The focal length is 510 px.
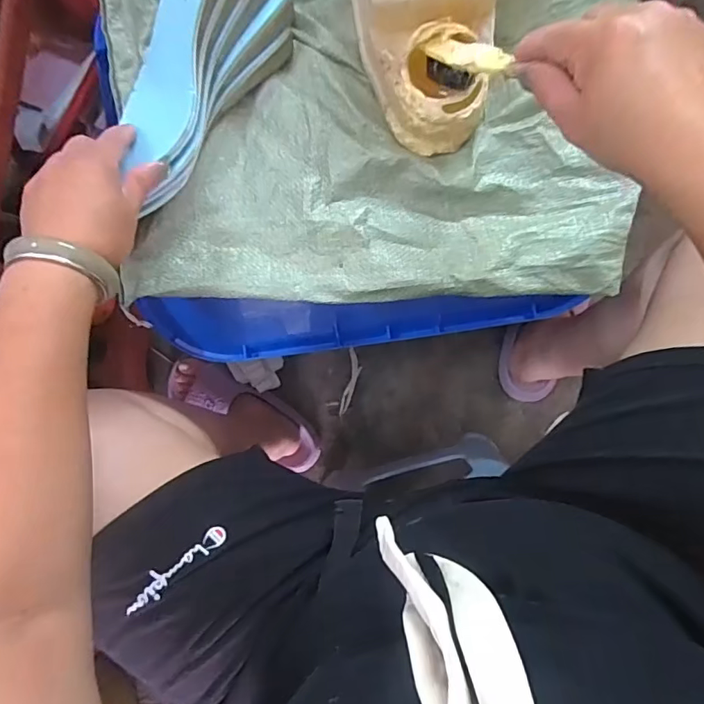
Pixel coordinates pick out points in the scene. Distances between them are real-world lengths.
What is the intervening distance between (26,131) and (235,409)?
1.539 feet

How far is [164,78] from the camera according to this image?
0.429 m

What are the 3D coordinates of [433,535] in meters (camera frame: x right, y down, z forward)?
(0.049, 0.113, 0.299)

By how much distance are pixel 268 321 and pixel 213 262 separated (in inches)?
5.75

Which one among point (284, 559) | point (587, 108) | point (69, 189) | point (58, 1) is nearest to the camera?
point (587, 108)

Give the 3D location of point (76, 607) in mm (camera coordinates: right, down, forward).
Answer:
(-155, 144, 272)

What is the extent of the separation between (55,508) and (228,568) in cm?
14.7

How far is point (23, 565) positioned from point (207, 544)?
0.149m

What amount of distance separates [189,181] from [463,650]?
42.1cm

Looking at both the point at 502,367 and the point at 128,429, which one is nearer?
the point at 128,429

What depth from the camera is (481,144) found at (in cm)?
44.5

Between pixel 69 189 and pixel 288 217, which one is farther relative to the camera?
pixel 288 217

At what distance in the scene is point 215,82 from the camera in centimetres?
42.7

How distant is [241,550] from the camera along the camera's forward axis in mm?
397

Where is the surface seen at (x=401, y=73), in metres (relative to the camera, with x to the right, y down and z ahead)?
(0.039, -0.218, 0.421)

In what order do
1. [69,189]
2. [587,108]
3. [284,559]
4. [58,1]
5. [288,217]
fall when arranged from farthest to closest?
[58,1], [288,217], [284,559], [69,189], [587,108]

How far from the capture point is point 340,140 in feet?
1.433

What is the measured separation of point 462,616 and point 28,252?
33.7 cm

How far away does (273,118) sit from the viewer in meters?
0.459

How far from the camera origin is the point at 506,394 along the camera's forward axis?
85.0cm

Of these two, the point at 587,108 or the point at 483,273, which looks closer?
the point at 587,108

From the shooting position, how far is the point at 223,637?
0.368 m

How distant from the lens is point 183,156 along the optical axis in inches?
16.71
